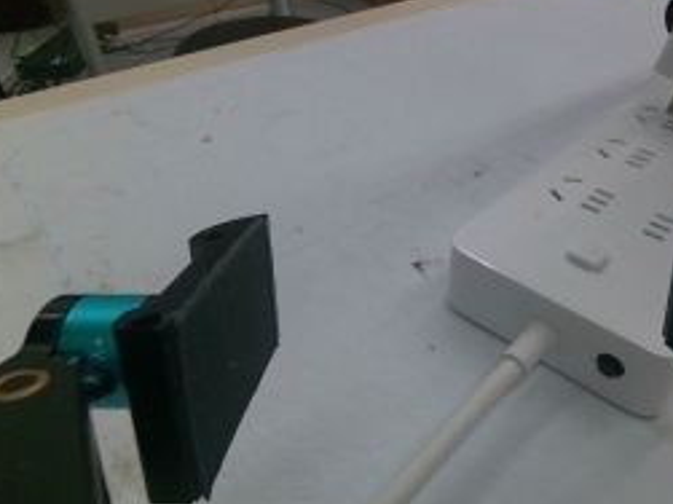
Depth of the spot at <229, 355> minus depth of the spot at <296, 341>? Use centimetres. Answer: -12.6 cm
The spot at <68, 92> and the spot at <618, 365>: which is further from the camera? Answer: The spot at <68, 92>
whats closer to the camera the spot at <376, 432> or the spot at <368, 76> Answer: The spot at <376, 432>
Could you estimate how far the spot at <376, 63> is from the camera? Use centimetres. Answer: 40.1 cm
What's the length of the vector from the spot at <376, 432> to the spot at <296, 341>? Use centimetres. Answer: 4.8 cm
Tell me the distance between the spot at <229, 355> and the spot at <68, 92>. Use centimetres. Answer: 35.8 cm
